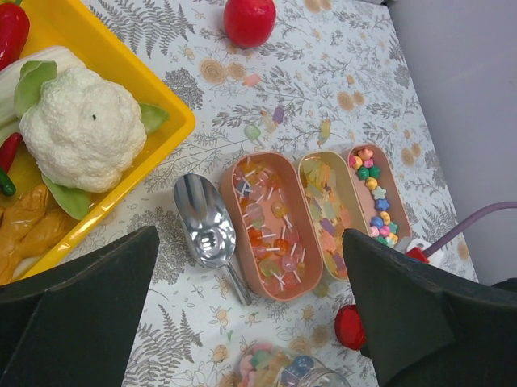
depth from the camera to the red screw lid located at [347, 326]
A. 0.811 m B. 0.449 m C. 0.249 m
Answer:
B
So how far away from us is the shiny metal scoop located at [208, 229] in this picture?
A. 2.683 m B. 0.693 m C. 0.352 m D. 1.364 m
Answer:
C
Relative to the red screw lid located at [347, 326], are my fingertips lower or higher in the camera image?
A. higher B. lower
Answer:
A
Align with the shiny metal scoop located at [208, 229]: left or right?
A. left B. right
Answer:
A
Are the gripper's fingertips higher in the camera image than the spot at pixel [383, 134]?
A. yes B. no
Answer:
B
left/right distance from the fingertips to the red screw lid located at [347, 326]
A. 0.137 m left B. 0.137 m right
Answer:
B
